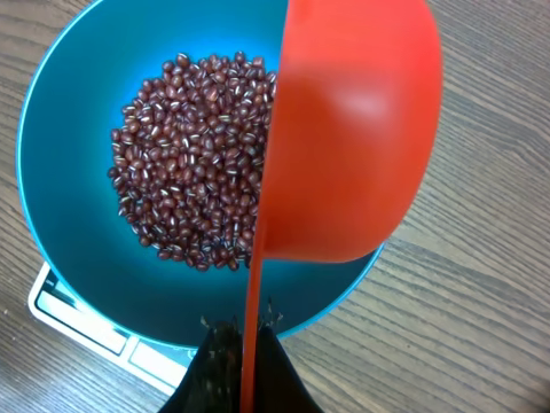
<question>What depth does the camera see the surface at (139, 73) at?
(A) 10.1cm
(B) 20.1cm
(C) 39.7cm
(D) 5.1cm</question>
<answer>B</answer>
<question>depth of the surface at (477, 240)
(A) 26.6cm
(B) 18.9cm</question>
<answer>A</answer>
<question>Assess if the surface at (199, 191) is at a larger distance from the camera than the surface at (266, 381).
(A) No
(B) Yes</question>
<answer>B</answer>
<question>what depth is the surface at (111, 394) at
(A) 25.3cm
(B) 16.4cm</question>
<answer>A</answer>
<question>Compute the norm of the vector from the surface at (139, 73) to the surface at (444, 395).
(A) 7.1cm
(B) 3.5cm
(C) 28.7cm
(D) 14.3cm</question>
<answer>C</answer>
